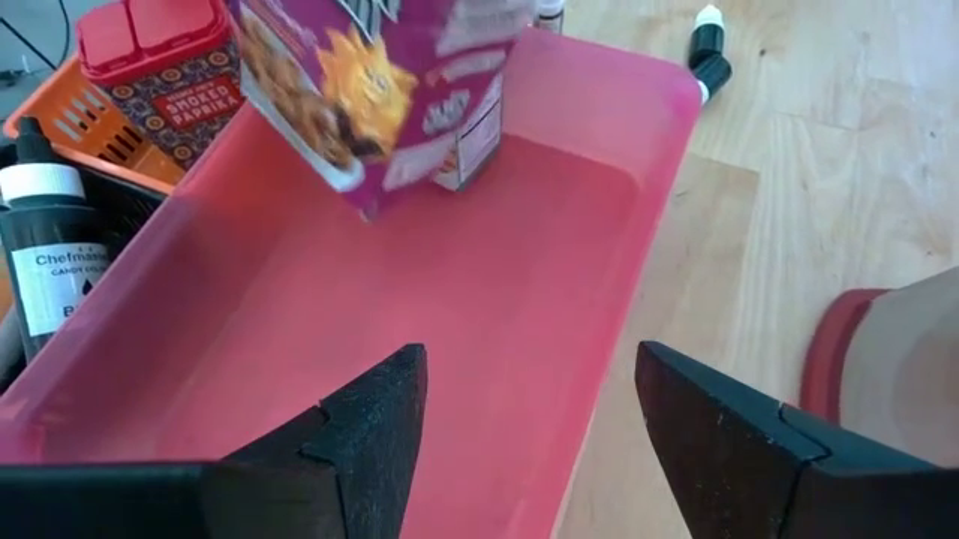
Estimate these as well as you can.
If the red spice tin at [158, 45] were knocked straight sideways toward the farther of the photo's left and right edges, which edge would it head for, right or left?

Right

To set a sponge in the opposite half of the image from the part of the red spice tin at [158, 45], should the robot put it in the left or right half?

Right

